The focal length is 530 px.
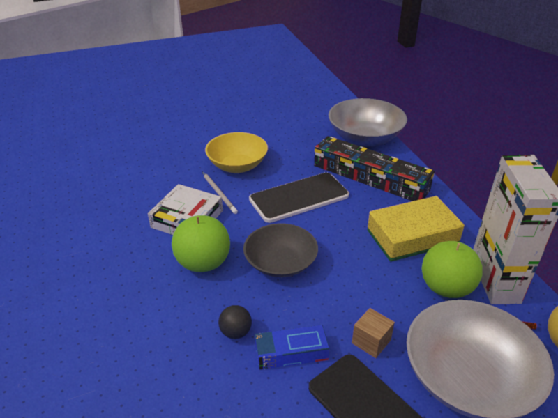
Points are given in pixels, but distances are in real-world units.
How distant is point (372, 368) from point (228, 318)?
0.571ft

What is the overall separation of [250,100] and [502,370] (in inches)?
28.86

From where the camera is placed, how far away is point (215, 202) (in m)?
0.80

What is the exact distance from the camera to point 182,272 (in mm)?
724

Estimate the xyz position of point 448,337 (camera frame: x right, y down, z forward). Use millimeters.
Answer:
(201, 152, 626)

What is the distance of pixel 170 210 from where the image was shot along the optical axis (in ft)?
2.57

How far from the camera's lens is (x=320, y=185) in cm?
86.5

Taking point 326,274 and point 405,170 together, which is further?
point 405,170

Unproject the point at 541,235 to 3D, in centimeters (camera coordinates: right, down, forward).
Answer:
(29.9, 3.1, 60.3)

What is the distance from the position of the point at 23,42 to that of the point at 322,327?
4.645 ft

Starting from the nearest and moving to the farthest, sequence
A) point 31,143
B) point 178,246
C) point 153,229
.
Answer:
point 178,246 → point 153,229 → point 31,143

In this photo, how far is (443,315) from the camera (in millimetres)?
629

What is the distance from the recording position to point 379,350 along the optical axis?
2.010 feet

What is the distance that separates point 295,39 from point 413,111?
5.216ft

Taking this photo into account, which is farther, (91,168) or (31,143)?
(31,143)

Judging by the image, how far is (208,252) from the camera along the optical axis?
2.234 feet

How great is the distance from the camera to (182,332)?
0.64 m
